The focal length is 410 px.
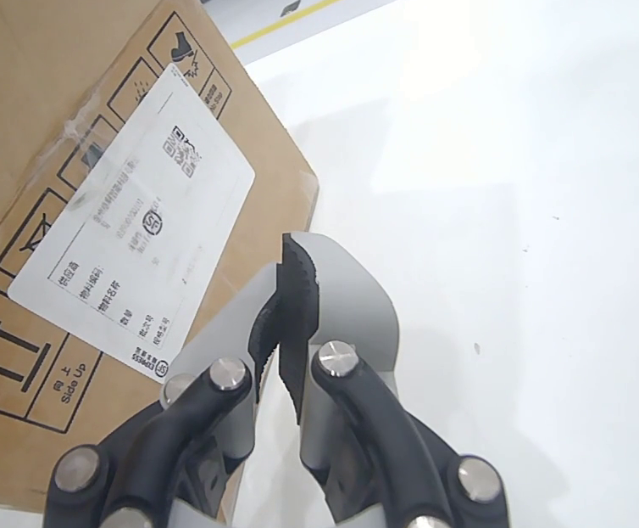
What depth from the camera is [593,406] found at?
20.5 cm

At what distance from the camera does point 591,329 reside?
0.733ft

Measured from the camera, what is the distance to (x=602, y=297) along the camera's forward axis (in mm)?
228

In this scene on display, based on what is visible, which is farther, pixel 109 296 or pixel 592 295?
pixel 592 295

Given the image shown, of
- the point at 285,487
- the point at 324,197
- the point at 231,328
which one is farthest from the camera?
the point at 324,197

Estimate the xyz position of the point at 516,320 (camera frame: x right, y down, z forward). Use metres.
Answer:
(0.111, 0.032, 0.237)

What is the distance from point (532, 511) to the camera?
18.8cm

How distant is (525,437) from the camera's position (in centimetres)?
20.8

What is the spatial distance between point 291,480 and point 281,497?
0.033 feet

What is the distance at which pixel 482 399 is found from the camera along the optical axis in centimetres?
22.5

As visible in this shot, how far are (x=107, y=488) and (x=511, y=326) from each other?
226mm

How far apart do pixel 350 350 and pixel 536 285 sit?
0.627ft

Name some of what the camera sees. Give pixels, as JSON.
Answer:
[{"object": "white label", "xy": [133, 243]}]

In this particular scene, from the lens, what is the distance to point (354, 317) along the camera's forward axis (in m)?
0.110

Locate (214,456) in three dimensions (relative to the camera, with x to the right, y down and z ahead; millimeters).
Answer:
(-21, 39, 79)

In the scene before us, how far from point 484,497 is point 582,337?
0.634 ft

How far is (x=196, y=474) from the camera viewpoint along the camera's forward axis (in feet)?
0.236

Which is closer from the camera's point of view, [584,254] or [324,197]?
[584,254]
